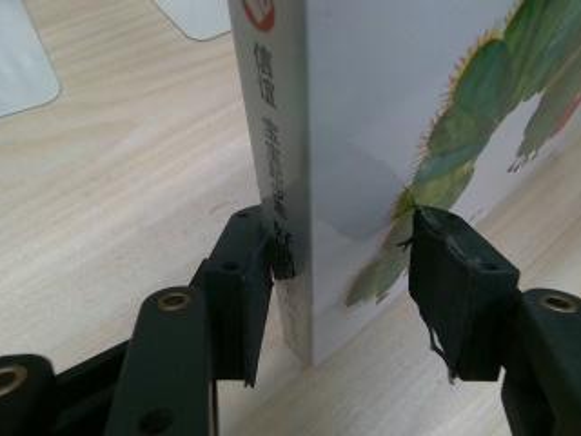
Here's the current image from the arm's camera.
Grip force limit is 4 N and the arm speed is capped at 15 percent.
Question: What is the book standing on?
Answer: The book is standing on a light wood-grain surface.

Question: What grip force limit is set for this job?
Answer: The grip force limit is 4 N.

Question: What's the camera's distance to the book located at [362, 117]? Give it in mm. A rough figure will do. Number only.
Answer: 63

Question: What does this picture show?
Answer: A close-up view shows two black gripper fingers on either side of a white book with a green caterpillar on its cover, standing on a pale wood-grain surface.

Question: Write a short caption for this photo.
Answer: A black gripper reaches around the spine edge of an upright picture book.

